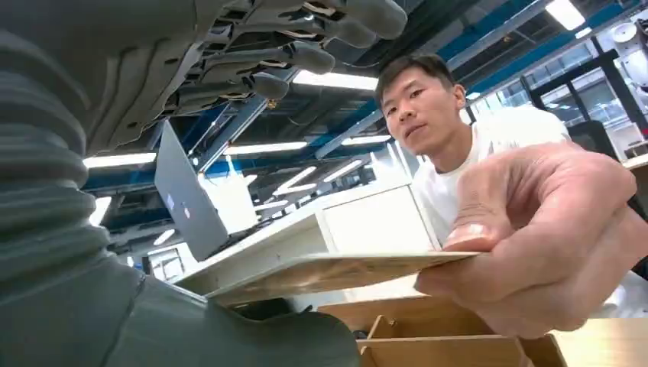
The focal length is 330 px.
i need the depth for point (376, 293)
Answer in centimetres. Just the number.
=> 39.8
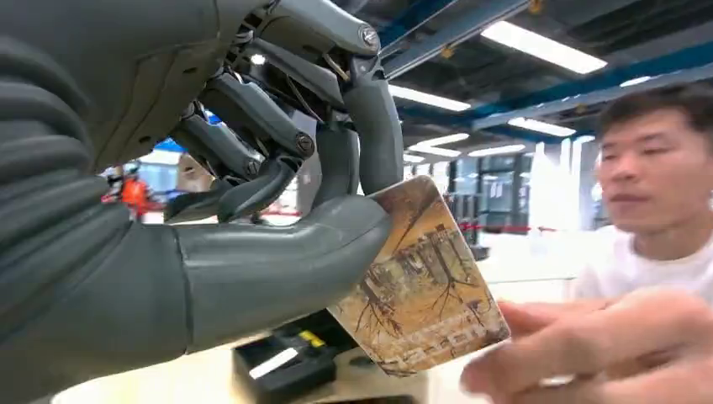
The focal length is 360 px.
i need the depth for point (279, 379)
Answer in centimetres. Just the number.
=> 56.2
